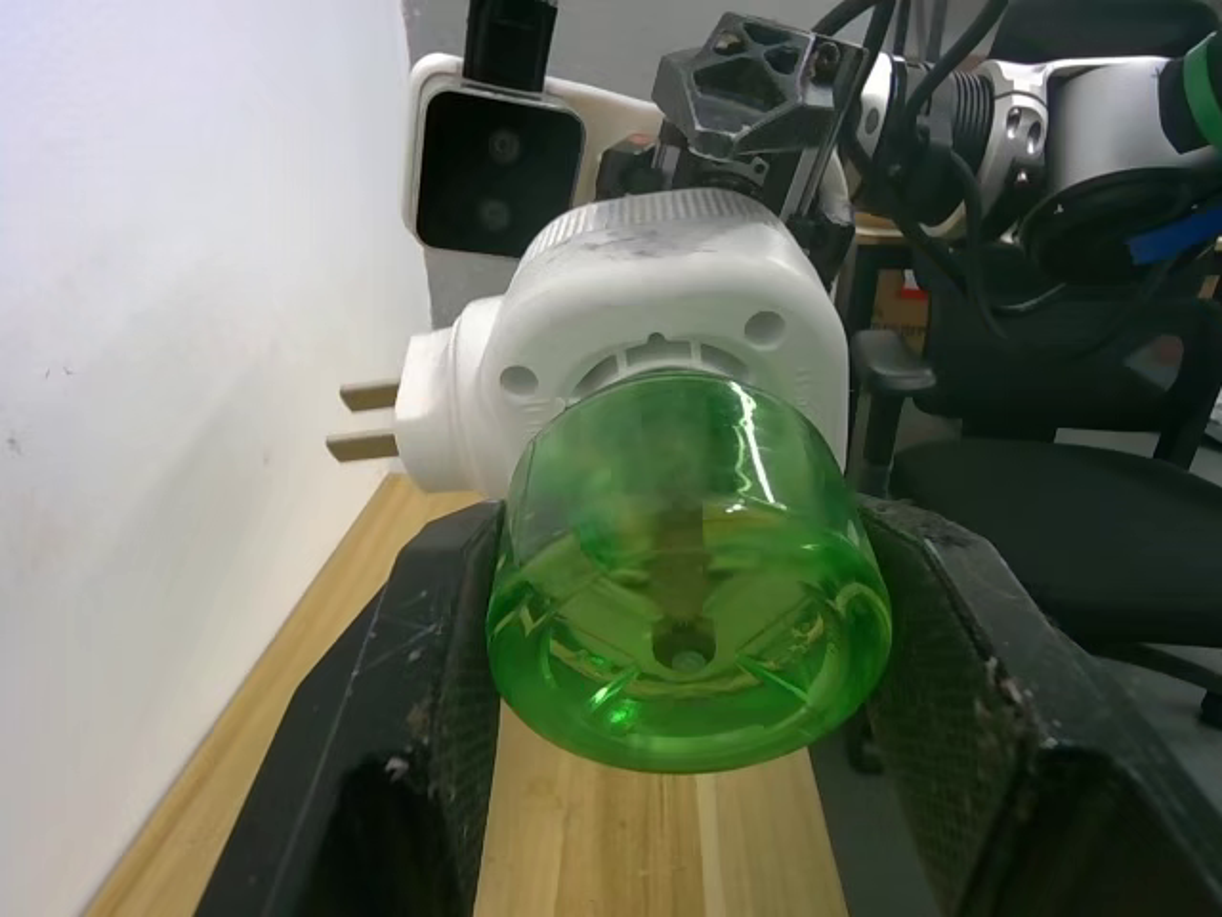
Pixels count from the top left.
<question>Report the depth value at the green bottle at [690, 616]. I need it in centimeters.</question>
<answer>It's roughly 7.7 cm from the lens.</answer>
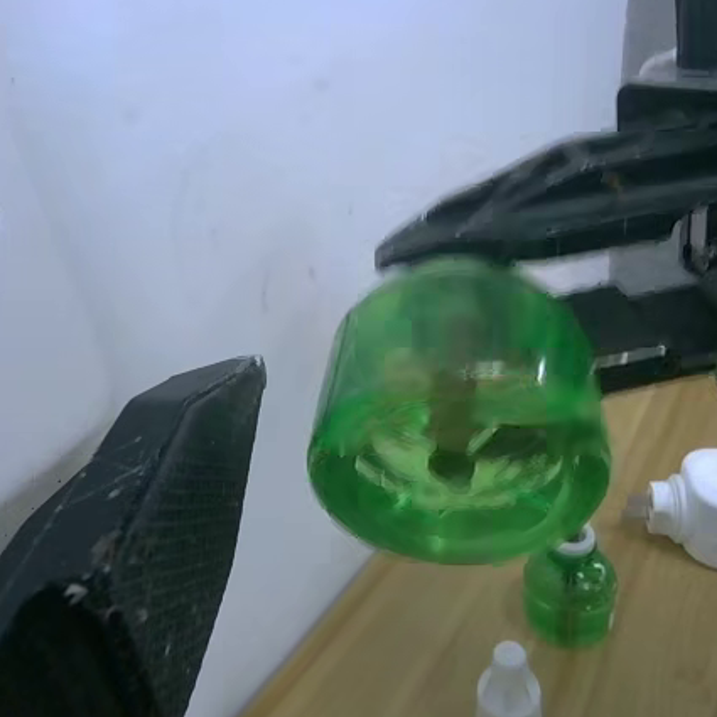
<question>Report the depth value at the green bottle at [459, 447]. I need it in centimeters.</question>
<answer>It's roughly 11.2 cm from the lens.</answer>
